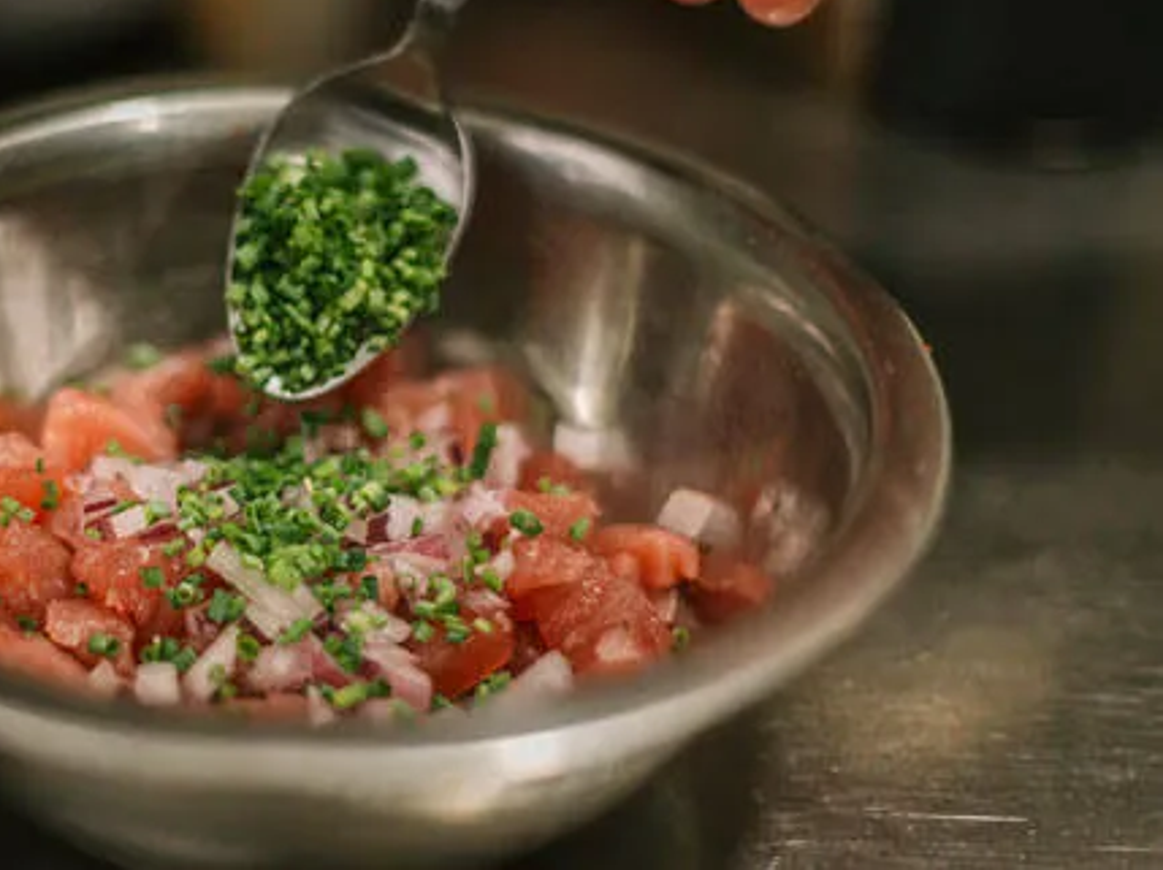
**distance camera the bowl rim at 33,703**
46.0 centimetres

**the depth at the spoon?**
59.1 centimetres

**farther from camera: pixel 1036,467 or the chopped red onion at 264,594?**
pixel 1036,467

**Give me the depth of pixel 847,424.**
53.5 centimetres

**Range to pixel 380,432?**
57.9 centimetres

